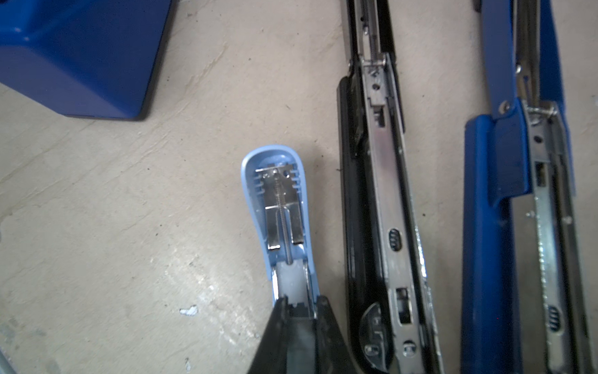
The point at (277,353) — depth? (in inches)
about 2.6 in

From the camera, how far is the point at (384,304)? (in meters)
about 0.096 m

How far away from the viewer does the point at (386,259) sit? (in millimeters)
about 96 mm

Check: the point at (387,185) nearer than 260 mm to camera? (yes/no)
yes

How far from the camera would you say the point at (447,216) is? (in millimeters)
about 126 mm

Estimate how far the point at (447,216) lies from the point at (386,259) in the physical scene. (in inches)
about 2.2 in

